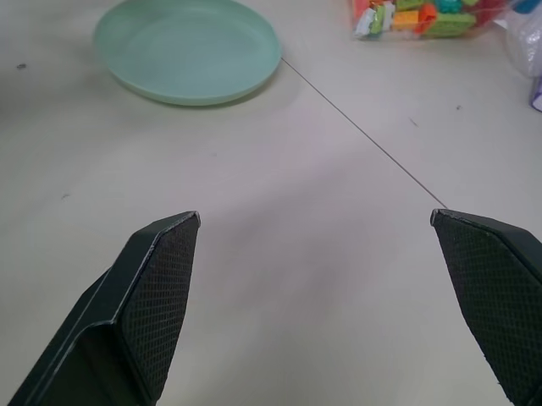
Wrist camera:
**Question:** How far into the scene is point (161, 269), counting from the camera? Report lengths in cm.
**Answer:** Around 7.3cm.

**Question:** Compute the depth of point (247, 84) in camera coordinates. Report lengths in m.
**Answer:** Depth: 0.359m.

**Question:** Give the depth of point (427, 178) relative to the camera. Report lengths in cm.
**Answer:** Close to 34.7cm.

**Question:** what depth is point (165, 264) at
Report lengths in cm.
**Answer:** About 7.5cm from the camera.

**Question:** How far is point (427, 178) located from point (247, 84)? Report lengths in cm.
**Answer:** ~21.4cm

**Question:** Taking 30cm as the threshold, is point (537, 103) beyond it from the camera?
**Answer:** Yes.

